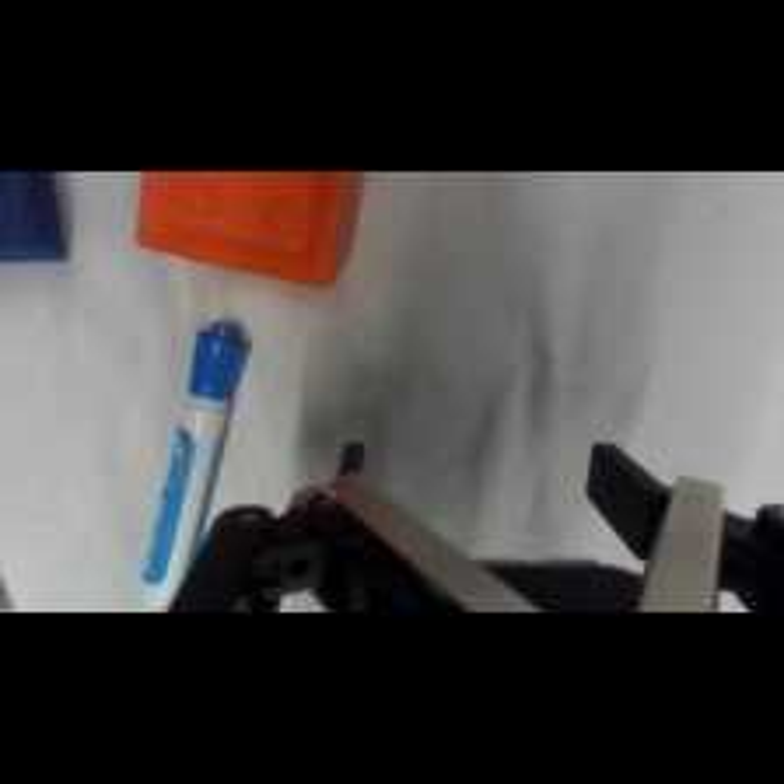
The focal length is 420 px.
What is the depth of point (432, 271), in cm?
17.7
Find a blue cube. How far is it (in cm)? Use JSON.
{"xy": [29, 229], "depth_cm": 14.3}
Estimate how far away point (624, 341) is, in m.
0.196
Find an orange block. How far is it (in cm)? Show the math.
Position in the image: (281, 225)
Edges: (141, 205), (342, 230)
Span in pixels = sqrt((342 - 141)**2 + (230 - 205)**2) = 203 px
Actual span ~ 5.4 cm
Depth = focal length * actual span / span in pixels = 420 * 5.4 / 203 = 11.2 cm
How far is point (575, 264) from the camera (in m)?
0.185
